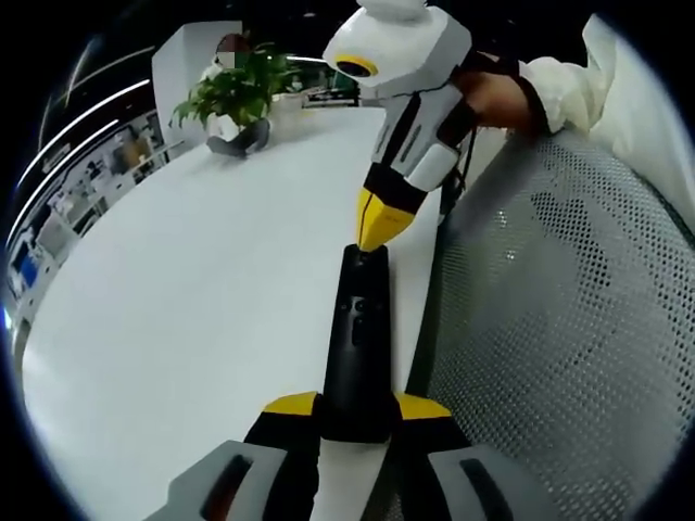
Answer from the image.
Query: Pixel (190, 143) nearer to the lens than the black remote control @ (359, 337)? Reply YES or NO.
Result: NO.
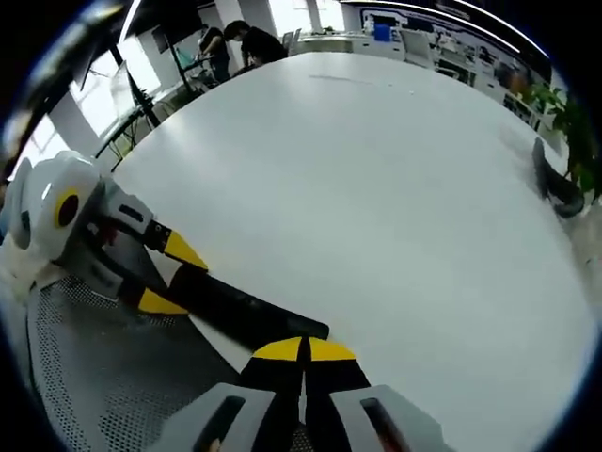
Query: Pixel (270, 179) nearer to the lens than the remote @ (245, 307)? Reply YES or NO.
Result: NO.
